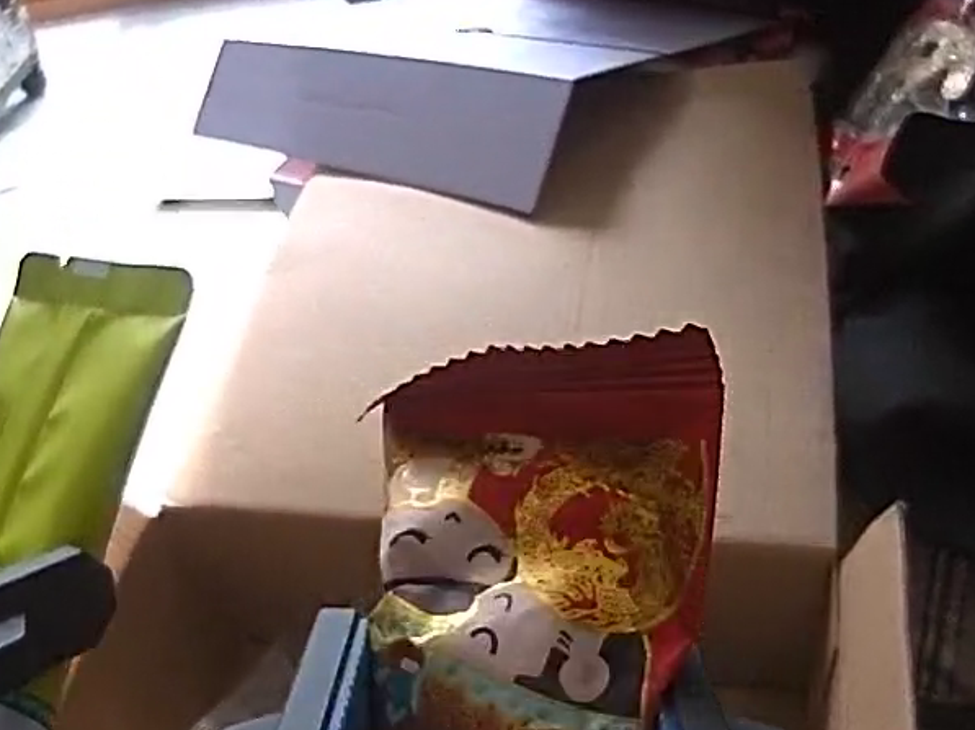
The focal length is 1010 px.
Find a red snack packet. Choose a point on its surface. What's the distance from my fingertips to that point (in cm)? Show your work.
Where the fingertips would meet: pixel (514, 656), depth ≈ 12.9 cm
Red snack packet: pixel (546, 528), depth ≈ 11.4 cm
Forward = object depth - fingertip depth = 11.4 - 12.9 = -1.5 cm
Right of the fingertips ≈ 0.4 cm
Down from the fingertips ≈ -1.9 cm
Straight-line distance = √(forward² + right² + down²) = √((-1.5)² + 0.4² + (-1.9)²) = 2.5 cm
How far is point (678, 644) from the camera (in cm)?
10.4
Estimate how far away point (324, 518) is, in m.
0.327
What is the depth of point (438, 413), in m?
0.125
